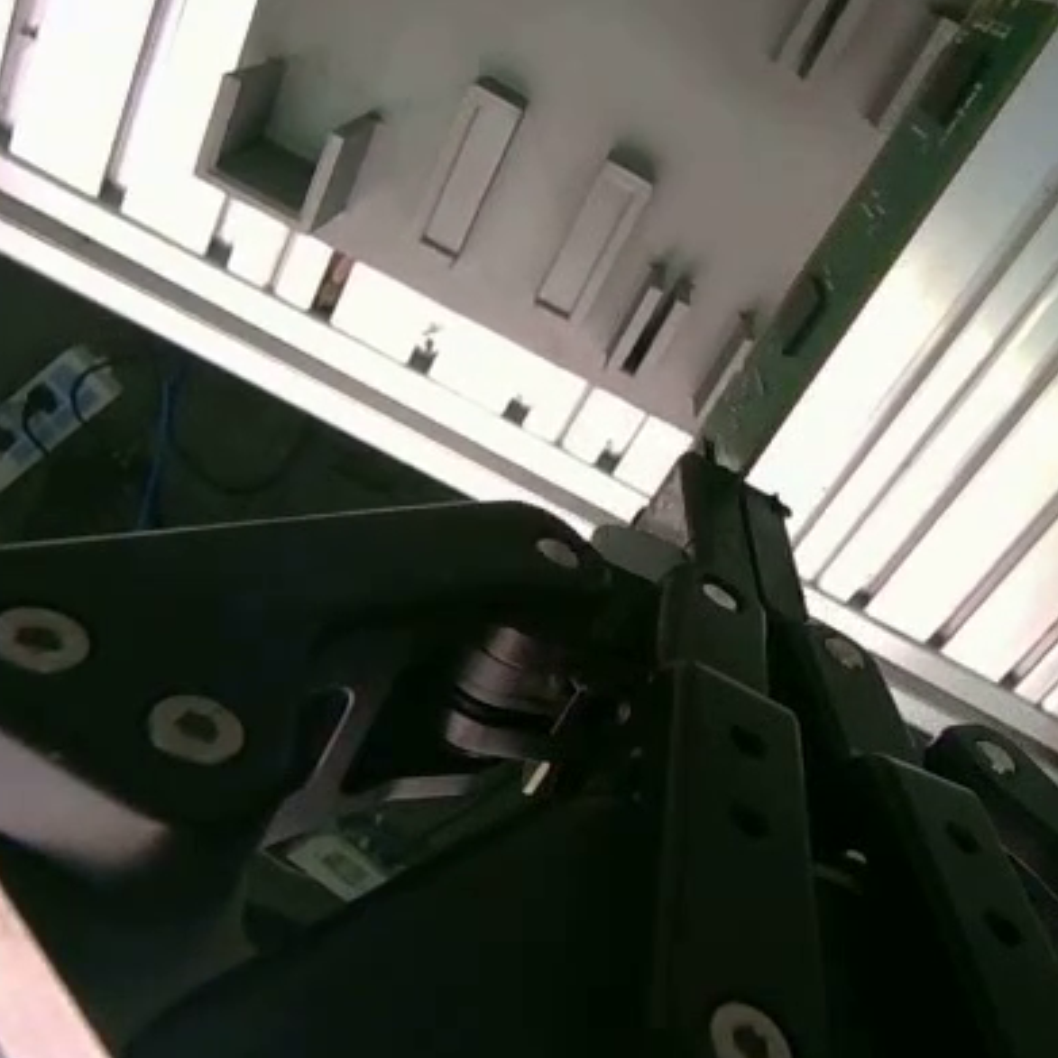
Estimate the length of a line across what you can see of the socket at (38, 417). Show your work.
Actual size ≈ 7.6 cm
Opposite edges: (16, 391), (59, 442)
Apparent size = √((59 − 16)² + (442 − 391)²) = 67 px
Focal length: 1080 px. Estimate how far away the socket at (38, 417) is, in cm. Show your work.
Depth = focal length × actual size / apparent size = 1080 × 7.6 / 67 = 122.5 cm
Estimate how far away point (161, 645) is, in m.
0.08
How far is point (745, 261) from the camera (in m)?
0.37
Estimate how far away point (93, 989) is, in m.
0.07
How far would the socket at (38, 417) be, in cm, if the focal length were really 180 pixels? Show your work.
Depth = focal length × actual size / apparent size = 180 × 7.6 / 67 = 20.4 cm
